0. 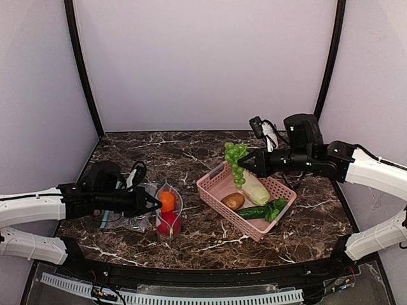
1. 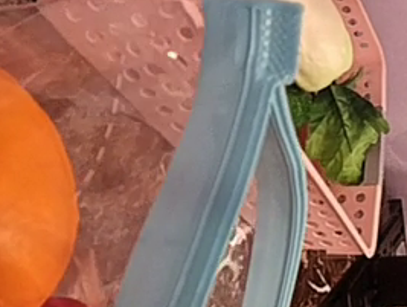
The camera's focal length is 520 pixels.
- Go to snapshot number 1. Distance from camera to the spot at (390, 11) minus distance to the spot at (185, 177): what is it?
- Roughly 0.663 m farther from the camera.
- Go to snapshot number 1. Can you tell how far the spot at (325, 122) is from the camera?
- Looks like 0.410 m.
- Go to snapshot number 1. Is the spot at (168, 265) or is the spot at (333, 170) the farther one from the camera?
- My answer is the spot at (333, 170).
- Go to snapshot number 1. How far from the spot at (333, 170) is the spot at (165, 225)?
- Straight line: 0.346 m.
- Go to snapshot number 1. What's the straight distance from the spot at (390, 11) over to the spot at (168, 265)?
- Roughly 0.763 m.
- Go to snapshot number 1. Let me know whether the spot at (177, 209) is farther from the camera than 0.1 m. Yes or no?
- no
